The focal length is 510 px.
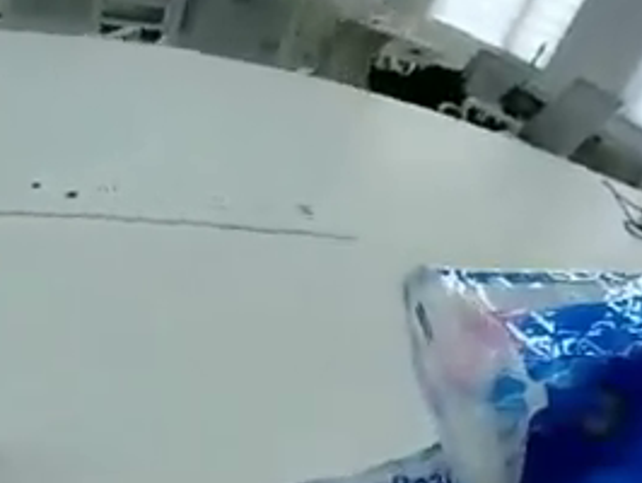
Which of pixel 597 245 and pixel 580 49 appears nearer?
pixel 597 245

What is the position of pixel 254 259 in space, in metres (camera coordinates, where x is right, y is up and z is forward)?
(-0.047, -0.011, 0.355)

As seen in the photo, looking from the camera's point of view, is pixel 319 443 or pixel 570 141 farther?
pixel 570 141

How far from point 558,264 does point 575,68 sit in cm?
271.0

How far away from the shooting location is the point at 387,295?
1.199 ft

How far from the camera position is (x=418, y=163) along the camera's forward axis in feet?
2.245

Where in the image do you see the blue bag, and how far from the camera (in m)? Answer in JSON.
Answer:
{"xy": [614, 414], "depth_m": 0.126}

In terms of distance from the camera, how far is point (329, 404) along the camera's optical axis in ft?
0.840

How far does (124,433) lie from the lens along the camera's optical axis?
0.205m

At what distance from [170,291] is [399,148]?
0.486 m

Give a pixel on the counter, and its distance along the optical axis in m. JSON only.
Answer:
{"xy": [119, 341], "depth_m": 0.251}

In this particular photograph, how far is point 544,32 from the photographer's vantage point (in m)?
3.060

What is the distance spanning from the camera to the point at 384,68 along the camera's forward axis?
251.0 cm

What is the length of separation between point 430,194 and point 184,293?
1.183 feet

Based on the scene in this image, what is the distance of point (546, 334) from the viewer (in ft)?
0.468

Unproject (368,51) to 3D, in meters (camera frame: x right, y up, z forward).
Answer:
(0.212, 1.111, 2.863)

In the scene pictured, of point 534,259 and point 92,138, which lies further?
point 534,259

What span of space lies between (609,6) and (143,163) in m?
3.057

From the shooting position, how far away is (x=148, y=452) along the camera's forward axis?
0.200 meters
